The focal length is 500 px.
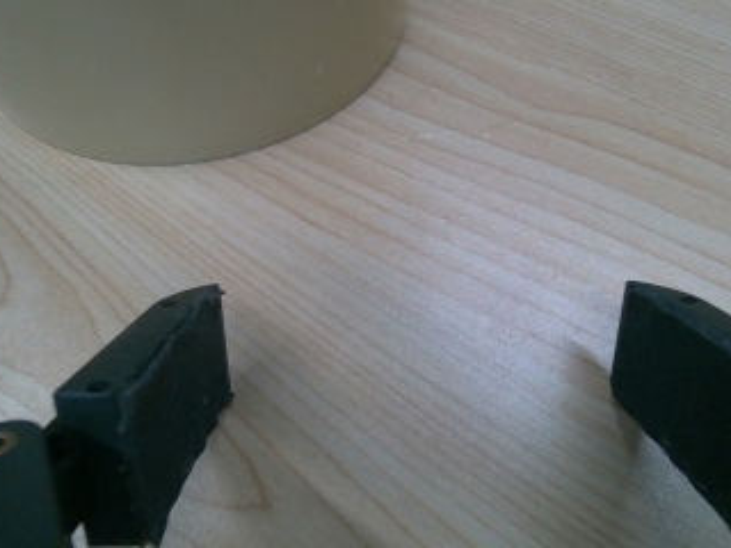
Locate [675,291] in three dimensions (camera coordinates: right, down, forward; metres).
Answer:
(0.052, 0.003, 0.082)

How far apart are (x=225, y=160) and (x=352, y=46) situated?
4.4 centimetres

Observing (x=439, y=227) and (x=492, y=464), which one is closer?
(x=492, y=464)

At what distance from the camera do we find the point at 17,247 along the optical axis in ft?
0.392

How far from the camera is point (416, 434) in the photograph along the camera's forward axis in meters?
0.096

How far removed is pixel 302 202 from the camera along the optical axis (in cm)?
12.5

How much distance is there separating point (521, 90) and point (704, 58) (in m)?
0.060

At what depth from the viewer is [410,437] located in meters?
0.096

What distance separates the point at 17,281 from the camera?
0.377 ft

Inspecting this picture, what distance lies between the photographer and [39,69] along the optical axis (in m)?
0.104

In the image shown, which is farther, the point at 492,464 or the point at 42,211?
the point at 42,211

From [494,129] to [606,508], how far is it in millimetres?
95

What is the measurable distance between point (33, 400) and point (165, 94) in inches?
2.76

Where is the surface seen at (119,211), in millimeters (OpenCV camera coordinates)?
(-61, -16, 124)

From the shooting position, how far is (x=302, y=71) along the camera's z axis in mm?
120

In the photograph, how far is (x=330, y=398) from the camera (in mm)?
100

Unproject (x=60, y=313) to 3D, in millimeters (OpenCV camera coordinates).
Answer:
(-68, 9, 111)

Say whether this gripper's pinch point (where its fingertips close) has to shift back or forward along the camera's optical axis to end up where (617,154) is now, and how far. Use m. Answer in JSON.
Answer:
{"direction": "forward", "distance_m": 0.019}

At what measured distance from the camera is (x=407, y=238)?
0.119 meters

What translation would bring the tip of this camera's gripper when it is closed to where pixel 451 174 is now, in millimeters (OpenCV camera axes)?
(11, -34, 16)

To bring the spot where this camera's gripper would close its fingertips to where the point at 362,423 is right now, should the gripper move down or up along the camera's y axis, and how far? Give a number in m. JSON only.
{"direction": "down", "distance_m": 0.021}

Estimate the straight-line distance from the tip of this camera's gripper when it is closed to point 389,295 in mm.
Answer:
7

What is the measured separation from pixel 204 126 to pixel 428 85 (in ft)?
0.214

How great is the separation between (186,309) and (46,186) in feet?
0.262

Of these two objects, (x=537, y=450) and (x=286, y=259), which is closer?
(x=537, y=450)
